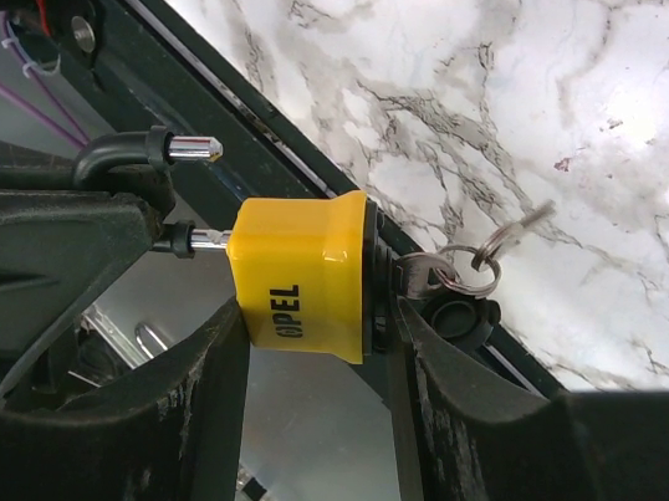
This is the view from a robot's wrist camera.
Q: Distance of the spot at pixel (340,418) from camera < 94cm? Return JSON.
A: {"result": true}
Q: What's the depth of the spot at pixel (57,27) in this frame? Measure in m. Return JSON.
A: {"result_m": 0.44}
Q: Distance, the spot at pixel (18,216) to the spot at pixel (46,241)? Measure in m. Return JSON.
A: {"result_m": 0.01}
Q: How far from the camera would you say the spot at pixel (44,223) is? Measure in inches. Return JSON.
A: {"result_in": 5}
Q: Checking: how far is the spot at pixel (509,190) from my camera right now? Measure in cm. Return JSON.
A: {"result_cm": 27}
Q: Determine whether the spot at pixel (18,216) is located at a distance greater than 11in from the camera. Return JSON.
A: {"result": false}
